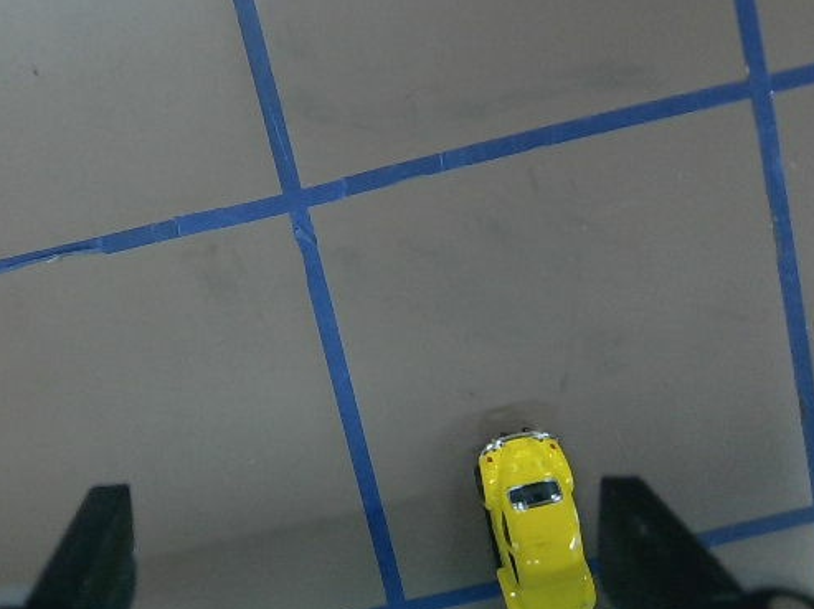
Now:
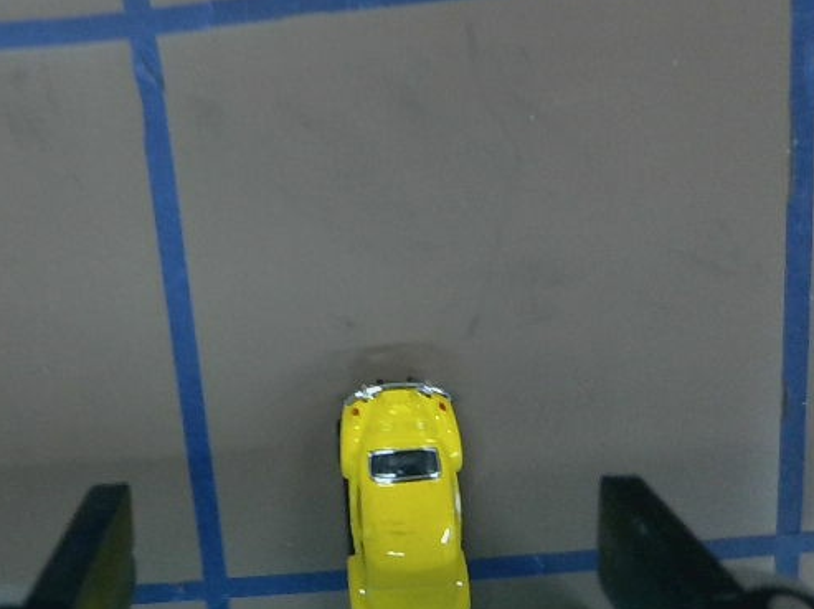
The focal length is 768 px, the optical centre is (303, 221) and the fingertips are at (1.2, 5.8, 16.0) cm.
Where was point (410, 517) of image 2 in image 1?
[545, 531]
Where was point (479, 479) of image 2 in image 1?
[586, 496]
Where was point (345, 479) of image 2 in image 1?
[488, 510]
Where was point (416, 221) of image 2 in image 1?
[511, 313]
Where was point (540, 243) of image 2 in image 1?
[603, 316]
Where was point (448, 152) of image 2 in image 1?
[527, 260]
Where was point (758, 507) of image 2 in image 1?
[795, 487]
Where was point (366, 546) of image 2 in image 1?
[515, 558]
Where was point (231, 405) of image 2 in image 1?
[393, 467]
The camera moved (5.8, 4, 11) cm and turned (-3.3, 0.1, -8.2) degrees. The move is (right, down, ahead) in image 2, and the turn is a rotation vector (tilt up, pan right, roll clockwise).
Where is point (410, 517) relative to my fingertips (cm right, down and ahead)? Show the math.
Match in image 1: (545, 531)
Lens distortion: small
With the camera's turn undone = (545, 531) rotated by (3.3, -0.1, 8.2) degrees = (496, 511)
Shift in x = 496 - 410 = 86 px
Pixels from centre = 496 - 303 = 193 px
Depth = (focal length * move right - pixels from centre * move ahead) / shift = (768 * 5.8 - 193 * 11) / 86 = (4454.4 - 2123) / 86 = 2331.4 / 86 = 27.1 cm
Right of the camera = (x - centre x) * depth / focal length = (410 - 303) * 27.1 / 768 = 3.8 cm
Down from the camera = (y - centre y) * depth / focal length = (517 - 221) * 27.1 / 768 = 10.4 cm
Offset = (right, down, depth) - fingertips = (3.8, 10.4, 27.1) - (1.2, 5.8, 16.0) = (2.6, 4.6, 11.1) cm
Would closing now pinch that exact spot? no
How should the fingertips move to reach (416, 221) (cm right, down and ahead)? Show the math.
Match in image 1: (511, 313)
Lens distortion: small
With the camera's turn undone = (511, 313) rotated by (3.3, -0.1, 8.2) degrees = (496, 297)
Shift in x = 496 - 416 = 80 px
Pixels from centre = 496 - 303 = 193 px
Depth = (focal length * move right - pixels from centre * move ahead) / shift = (768 * 5.8 - 193 * 11) / 80 = (4454.4 - 2123) / 80 = 2331.4 / 80 = 29.1 cm
Right of the camera = (x - centre x) * depth / focal length = (416 - 303) * 29.1 / 768 = 4.3 cm
Down from the camera = (y - centre y) * depth / focal length = (221 - 221) * 29.1 / 768 = 0.0 cm
Offset = (right, down, depth) - fingertips = (4.3, 0.0, 29.1) - (1.2, 5.8, 16.0) = (3.1, -5.8, 13.1) cm
Would closing now pinch that exact spot? no
